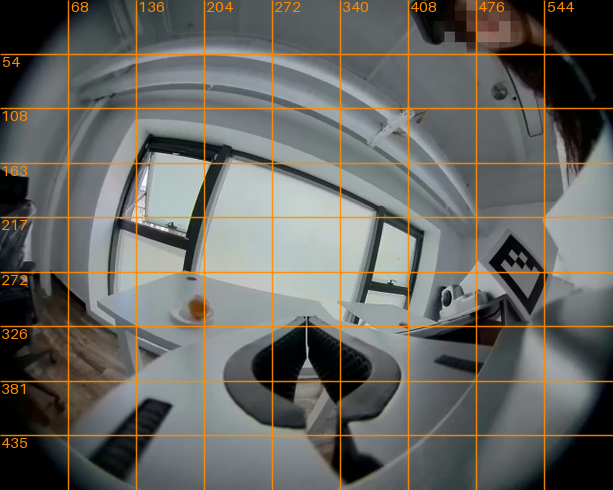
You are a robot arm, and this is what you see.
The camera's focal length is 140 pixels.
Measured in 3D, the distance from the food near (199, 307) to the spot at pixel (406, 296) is 230.2 cm.
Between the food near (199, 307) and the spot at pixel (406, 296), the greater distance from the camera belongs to the spot at pixel (406, 296).
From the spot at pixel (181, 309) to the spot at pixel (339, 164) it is 130.7 cm.
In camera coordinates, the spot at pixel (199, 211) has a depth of 99.0 cm.
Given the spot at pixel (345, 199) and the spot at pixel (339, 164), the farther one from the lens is the spot at pixel (345, 199).
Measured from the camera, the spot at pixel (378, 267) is 158.4 cm away.
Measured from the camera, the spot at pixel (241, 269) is 118.1 cm away.
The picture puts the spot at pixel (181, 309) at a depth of 37.5 cm.
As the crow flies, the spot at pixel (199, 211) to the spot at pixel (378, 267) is 188.3 cm.
